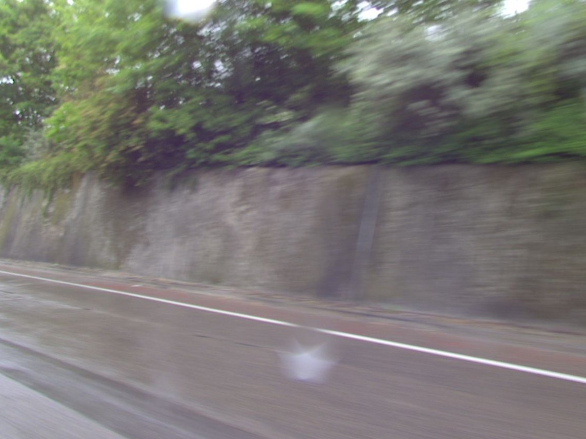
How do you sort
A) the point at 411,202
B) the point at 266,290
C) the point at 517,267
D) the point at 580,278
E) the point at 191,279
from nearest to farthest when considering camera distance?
the point at 580,278, the point at 517,267, the point at 411,202, the point at 266,290, the point at 191,279

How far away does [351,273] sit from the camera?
28.9 ft

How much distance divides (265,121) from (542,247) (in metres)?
6.75

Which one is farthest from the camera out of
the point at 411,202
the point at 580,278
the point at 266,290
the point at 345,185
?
the point at 266,290

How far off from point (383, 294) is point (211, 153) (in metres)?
6.67

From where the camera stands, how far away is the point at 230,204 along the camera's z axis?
11.7 meters

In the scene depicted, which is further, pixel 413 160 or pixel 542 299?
pixel 413 160

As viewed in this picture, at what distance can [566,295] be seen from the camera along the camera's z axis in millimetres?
6403

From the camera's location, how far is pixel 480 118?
323 inches

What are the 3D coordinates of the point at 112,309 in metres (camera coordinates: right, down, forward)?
(-5.21, 2.53, 14.96)

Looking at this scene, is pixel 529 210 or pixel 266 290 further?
pixel 266 290

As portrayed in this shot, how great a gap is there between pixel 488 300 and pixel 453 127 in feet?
9.01

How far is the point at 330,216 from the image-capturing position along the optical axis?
9.44 m

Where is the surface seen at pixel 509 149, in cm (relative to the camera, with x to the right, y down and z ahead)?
(310, -98, 750)

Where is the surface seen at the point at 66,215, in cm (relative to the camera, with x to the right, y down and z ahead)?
(-794, -15, 1819)

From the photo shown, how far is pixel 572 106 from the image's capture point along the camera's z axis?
7036mm

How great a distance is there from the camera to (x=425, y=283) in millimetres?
7789

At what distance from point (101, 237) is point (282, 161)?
7744mm

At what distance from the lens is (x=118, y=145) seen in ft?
47.2

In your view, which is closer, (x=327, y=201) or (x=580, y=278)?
(x=580, y=278)

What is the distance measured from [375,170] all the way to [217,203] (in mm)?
4357

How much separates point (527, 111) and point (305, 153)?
4215 mm

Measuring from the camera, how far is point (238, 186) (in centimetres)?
1157
